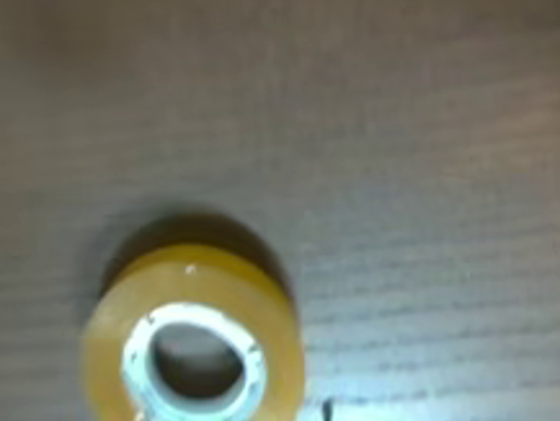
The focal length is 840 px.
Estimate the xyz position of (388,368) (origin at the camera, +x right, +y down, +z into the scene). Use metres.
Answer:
(0.029, 0.042, 0.222)

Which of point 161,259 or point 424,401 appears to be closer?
point 161,259

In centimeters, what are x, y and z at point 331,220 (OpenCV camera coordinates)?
(1.3, 0.3, 21.4)

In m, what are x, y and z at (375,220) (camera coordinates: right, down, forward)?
(0.025, 0.003, 0.214)

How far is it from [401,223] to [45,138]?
0.09m

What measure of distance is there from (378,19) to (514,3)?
0.109 feet

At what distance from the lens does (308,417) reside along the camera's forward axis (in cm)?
22.4

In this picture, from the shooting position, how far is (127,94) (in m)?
0.21

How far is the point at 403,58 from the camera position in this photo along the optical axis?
0.21 m

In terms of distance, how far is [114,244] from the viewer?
0.21 m

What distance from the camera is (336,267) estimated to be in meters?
0.22

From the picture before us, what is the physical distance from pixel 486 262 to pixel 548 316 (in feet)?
0.08

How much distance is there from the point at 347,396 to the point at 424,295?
0.03m

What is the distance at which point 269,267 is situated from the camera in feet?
0.71

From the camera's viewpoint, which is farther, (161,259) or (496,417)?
(496,417)

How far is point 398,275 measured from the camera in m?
0.22

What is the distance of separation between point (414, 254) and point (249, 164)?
0.05 metres

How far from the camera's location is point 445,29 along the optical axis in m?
0.21

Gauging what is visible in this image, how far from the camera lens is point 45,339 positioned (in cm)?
21.8
